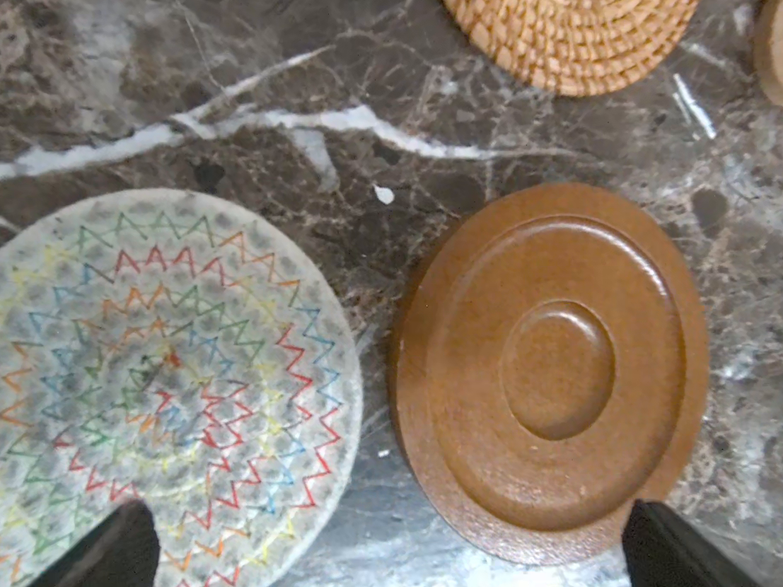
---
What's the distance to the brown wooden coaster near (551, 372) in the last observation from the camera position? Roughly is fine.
15 cm
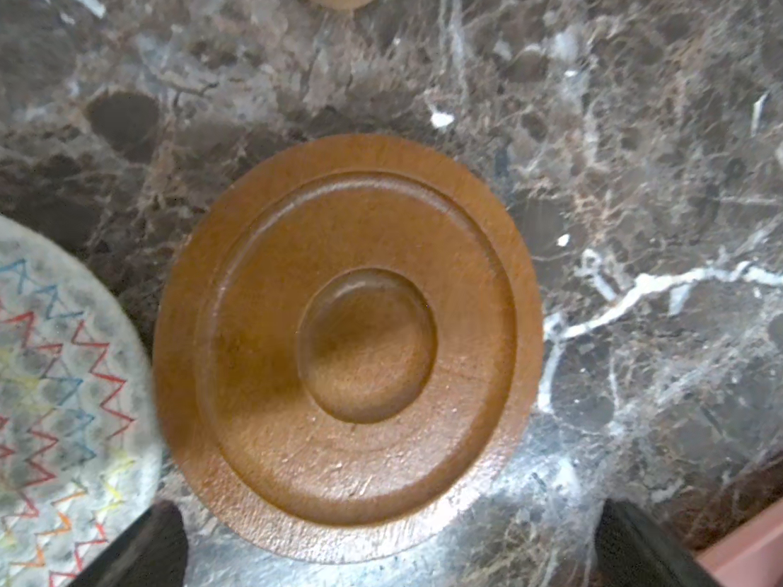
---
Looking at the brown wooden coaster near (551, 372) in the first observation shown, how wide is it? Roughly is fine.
11 cm
